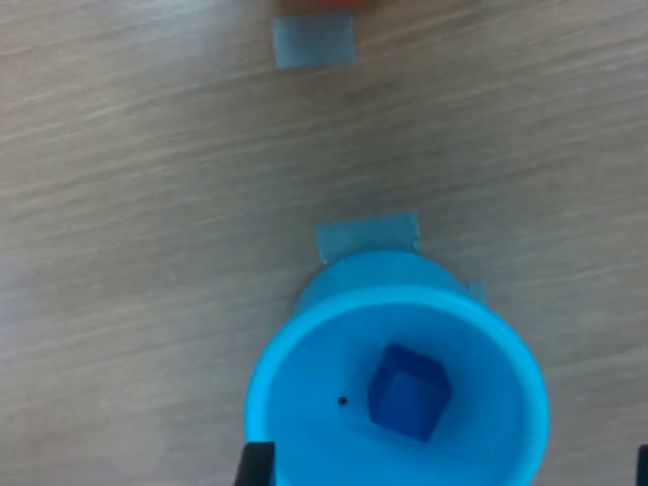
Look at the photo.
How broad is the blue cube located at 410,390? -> around 3.3 cm
